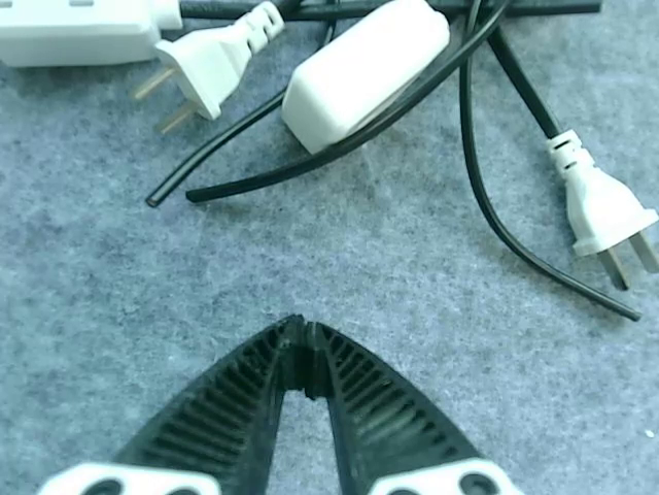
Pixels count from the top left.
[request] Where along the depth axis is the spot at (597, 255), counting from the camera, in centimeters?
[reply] 16 cm
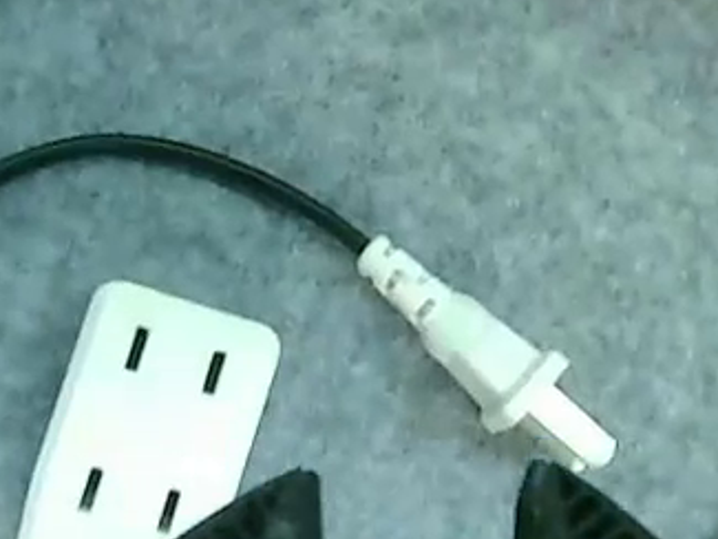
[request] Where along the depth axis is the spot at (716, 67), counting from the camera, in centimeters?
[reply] 19 cm
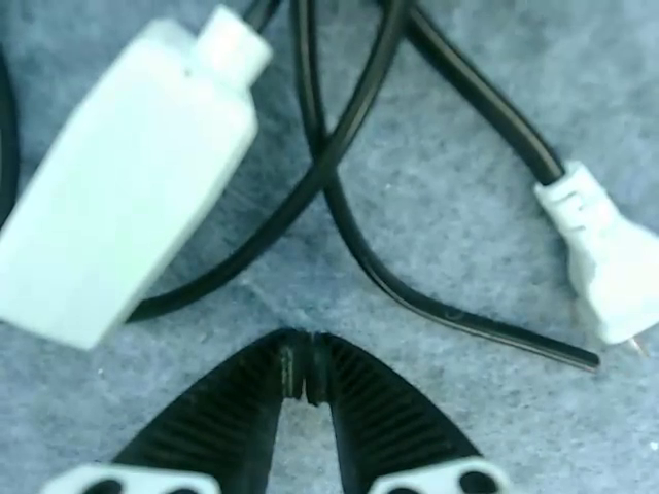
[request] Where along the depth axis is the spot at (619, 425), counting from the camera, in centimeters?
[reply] 15 cm
